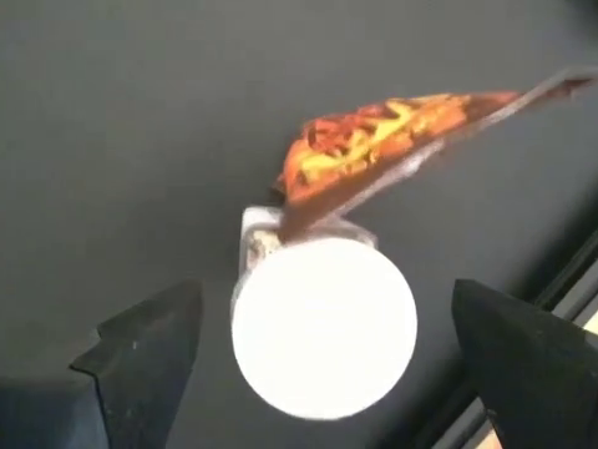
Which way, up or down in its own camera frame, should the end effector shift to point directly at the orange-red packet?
up
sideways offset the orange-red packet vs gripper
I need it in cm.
0.2 cm right
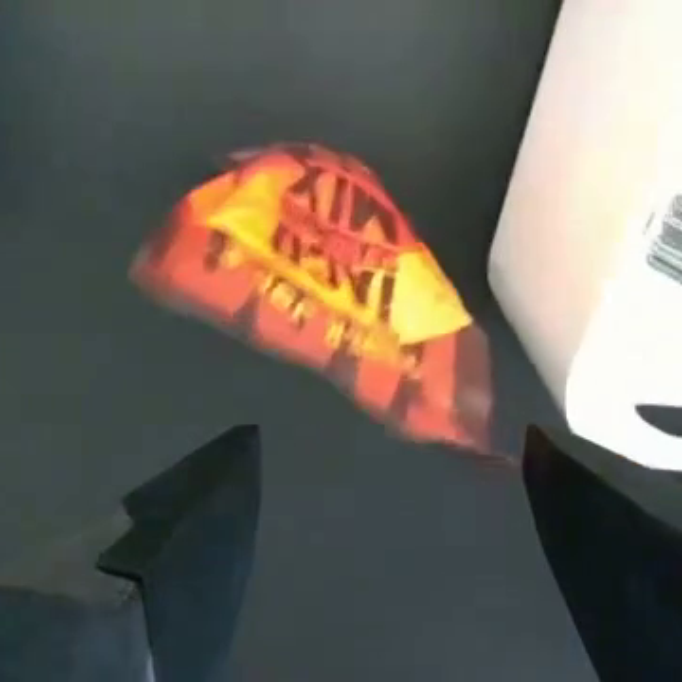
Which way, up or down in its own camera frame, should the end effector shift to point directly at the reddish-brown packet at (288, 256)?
up
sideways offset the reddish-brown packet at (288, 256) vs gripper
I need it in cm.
1.8 cm left
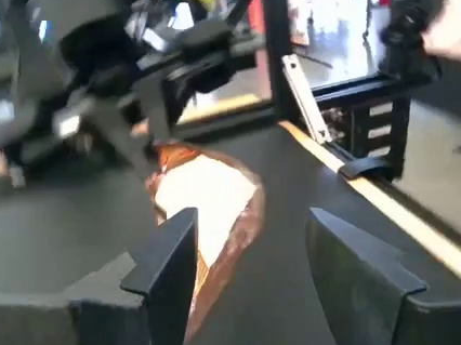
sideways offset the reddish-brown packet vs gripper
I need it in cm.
3.8 cm left
